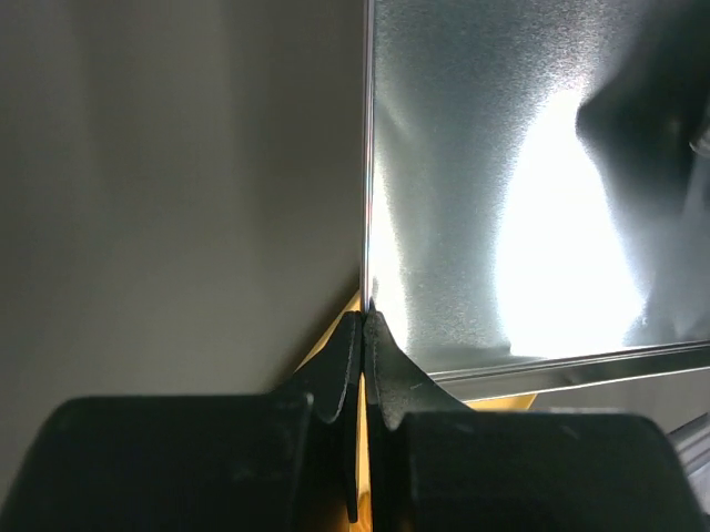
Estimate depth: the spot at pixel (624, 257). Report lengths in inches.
Maybe 7.6 inches.
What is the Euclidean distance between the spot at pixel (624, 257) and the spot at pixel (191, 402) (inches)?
8.2 inches
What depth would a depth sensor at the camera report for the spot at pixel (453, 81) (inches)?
Estimated at 5.6 inches.
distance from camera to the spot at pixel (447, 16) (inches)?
Roughly 5.3 inches.
